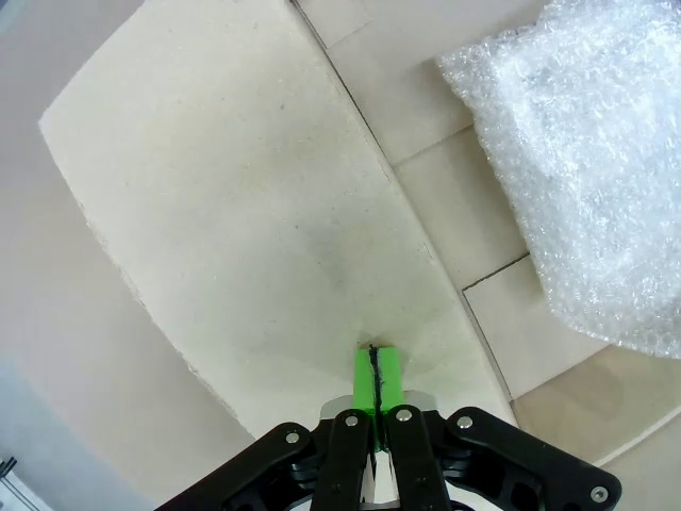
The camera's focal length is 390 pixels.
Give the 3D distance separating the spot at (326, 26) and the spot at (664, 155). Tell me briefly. The spot at (326, 26) and the spot at (664, 155) are 10 inches apart.
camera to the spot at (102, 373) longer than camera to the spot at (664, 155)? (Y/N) Y
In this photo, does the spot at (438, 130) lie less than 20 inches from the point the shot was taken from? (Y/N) Y
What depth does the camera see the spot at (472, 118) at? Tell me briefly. The camera sees the spot at (472, 118) at a depth of 8 inches.
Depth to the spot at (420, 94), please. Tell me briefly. Relative to the camera, the spot at (420, 94) sits at a depth of 8 inches.
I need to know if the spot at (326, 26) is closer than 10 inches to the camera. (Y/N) Y
